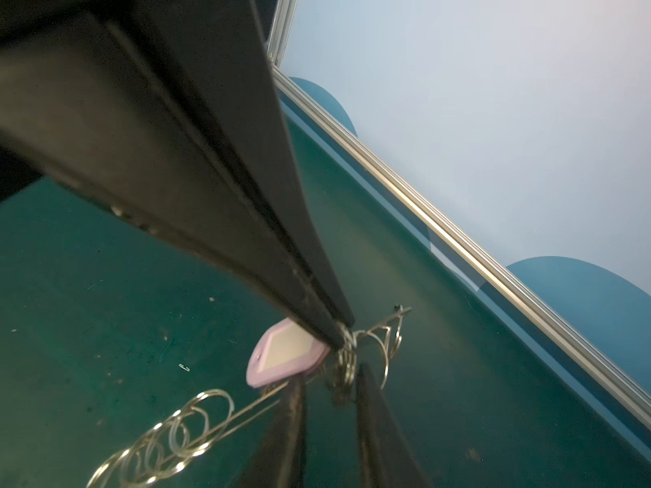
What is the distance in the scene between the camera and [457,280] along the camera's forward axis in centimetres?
58.3

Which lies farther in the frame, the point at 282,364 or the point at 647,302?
the point at 647,302

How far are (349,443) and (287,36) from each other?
0.869m

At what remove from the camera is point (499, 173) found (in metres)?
0.498

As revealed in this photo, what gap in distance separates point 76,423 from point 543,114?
0.685 meters

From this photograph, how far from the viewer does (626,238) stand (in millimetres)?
412

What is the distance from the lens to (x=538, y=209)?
476 mm

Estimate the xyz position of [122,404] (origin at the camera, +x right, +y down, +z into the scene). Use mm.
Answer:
(-183, 134, 257)

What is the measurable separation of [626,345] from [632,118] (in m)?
0.329

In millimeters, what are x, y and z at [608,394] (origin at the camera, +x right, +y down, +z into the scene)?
(472, 234, 474)

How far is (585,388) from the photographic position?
19.65 inches

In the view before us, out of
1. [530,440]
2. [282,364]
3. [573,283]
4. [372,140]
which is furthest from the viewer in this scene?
[372,140]

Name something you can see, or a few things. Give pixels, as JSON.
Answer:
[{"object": "key", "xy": [285, 353]}]

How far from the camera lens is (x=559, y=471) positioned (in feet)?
1.268

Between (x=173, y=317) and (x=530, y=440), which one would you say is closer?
(x=173, y=317)

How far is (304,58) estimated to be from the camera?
717mm

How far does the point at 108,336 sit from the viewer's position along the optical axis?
0.930ft

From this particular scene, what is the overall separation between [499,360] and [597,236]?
0.799 ft
